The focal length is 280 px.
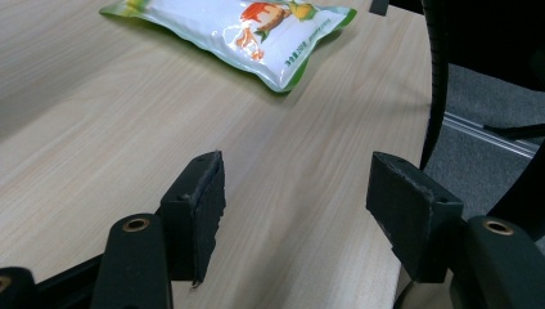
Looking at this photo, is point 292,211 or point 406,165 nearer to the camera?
point 406,165

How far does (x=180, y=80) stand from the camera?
0.23 metres

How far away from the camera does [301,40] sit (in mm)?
250

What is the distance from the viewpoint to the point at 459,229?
0.07 metres

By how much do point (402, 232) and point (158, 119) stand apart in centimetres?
18.0

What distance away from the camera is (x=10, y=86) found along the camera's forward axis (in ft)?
0.69

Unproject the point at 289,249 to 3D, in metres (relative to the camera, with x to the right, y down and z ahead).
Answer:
(0.010, 0.053, 0.157)

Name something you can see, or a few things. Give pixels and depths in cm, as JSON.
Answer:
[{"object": "green-edged white bag", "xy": [238, 28], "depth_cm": 24.1}]

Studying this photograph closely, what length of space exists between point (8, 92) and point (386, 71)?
0.32 meters

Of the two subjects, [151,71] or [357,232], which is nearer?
[357,232]

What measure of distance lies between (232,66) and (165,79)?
5.8 cm

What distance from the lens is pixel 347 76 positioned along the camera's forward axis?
10.11 inches

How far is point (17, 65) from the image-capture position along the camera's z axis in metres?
0.23

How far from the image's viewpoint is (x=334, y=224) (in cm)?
16.9

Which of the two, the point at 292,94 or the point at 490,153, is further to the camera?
the point at 490,153

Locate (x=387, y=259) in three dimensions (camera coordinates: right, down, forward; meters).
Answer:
(0.066, 0.060, 0.159)

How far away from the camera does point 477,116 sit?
1.21 meters

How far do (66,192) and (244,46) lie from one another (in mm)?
167
